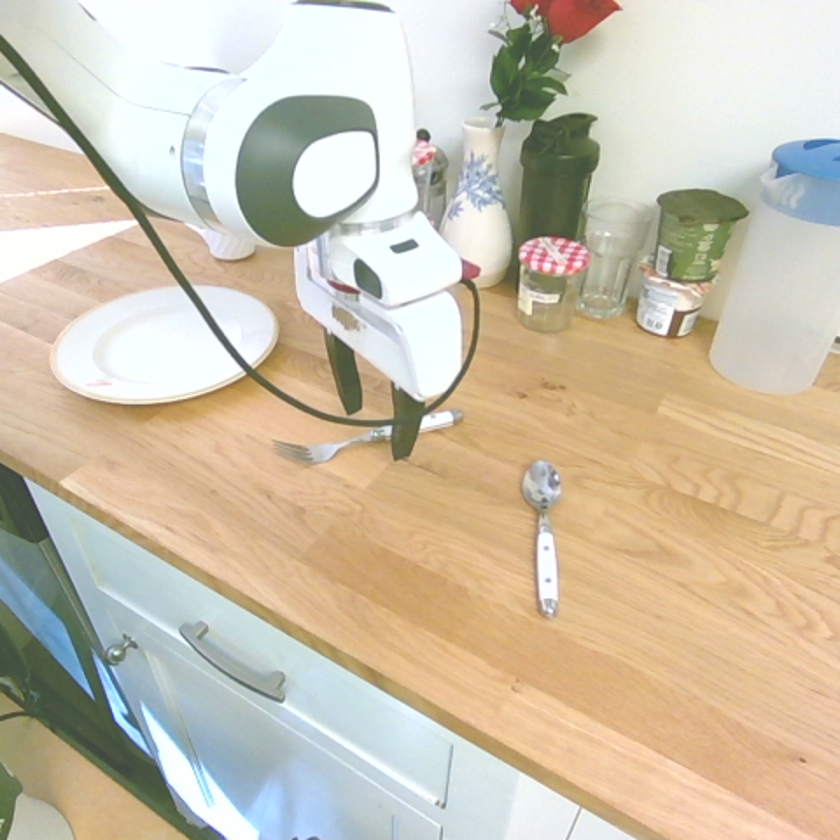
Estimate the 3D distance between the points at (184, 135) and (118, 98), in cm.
5.5
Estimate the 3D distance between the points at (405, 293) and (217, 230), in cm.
12.6
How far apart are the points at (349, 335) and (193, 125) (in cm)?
21.9
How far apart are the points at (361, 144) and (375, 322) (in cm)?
15.3
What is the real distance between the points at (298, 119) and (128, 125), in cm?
11.7
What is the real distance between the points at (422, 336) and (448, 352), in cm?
2.8
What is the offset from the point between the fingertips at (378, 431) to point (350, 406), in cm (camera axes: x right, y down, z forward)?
-2.7, -2.3, 2.0
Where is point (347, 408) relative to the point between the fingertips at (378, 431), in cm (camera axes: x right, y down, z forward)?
-3.0, -2.1, 1.8
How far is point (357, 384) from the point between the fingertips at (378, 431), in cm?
5.0
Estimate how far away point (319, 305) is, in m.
0.60
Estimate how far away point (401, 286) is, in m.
0.46
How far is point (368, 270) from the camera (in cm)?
47.3
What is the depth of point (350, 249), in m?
0.48
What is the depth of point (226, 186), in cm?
38.6
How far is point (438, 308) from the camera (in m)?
0.48
